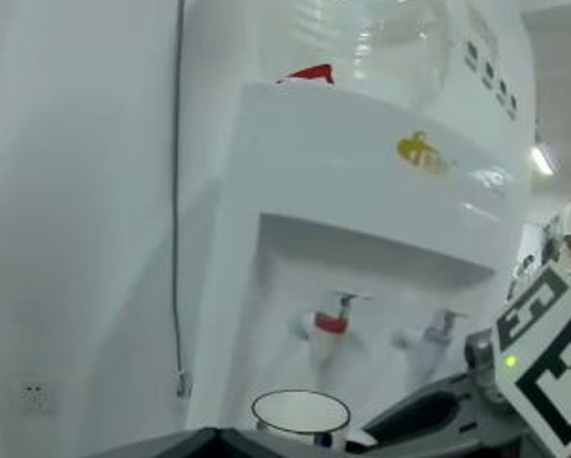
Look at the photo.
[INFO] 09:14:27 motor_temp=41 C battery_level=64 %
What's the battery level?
64 %
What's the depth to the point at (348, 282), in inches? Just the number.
10.1
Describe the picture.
A gripper is near a white cup in front of a white water dispenser with two taps and a clear bottle on top.
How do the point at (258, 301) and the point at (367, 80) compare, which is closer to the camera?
point at (258, 301)
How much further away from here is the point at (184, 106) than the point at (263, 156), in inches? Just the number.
9.5
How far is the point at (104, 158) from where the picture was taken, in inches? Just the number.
15.1
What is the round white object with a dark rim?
It is a cup.
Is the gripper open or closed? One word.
Open
